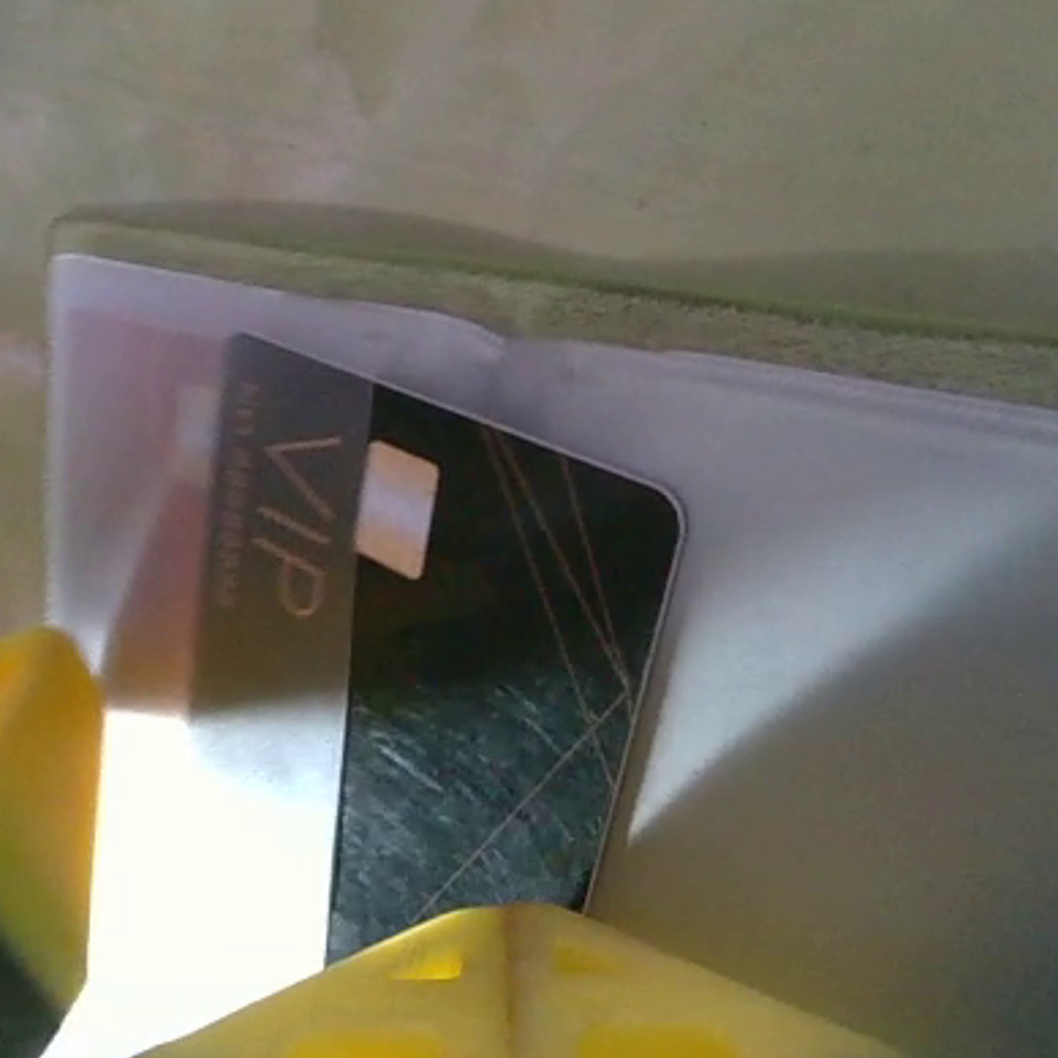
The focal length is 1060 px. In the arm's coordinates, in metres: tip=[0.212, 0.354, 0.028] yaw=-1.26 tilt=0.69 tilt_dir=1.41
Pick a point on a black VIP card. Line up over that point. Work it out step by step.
Black VIP card: at (482, 626)
Where the gripper would land: (583, 906)
Offset right in the picture ≈ -0.010 m
Offset up in the picture ≈ 0.026 m
Picture right, in the arm's axes = (cos(yaw), sin(yaw)) = (cos(-1.26), sin(-1.26)) = (0.306, -0.952)
Picture up, in the arm's axes = (-sin(yaw), cos(yaw)) = (0.952, 0.306)
Move = offset right * picture right + offset up * picture up = -0.010 * (0.306, -0.952) + 0.026 * (0.952, 0.306) = (0.022, 0.017) m
Target = tip + move = (0.212, 0.354) + (0.022, 0.017) = (0.234, 0.371) m
Distance to move = sqrt(0.022^2 + 0.017^2) = 0.028 m
Already lined up (within 0.02 m)? 0.028 >= 0.02, so no
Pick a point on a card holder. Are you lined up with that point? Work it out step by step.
Card holder: at (752, 327)
Where the gripper would land: (583, 906)
Offset right in the picture ≈ 0.016 m
Offset up in the picture ≈ 0.055 m
Picture right, in the arm's axes = (cos(yaw), sin(yaw)) = (cos(-1.26), sin(-1.26)) = (0.306, -0.952)
Picture up, in the arm's axes = (-sin(yaw), cos(yaw)) = (0.952, 0.306)
Move = offset right * picture right + offset up * picture up = 0.016 * (0.306, -0.952) + 0.055 * (0.952, 0.306) = (0.057, 0.002) m
Target = tip + move = (0.212, 0.354) + (0.057, 0.002) = (0.269, 0.356) m
Distance to move = sqrt(0.057^2 + 0.002^2) = 0.057 m
Lined up (within 0.02 m)? 0.057 >= 0.02, so no
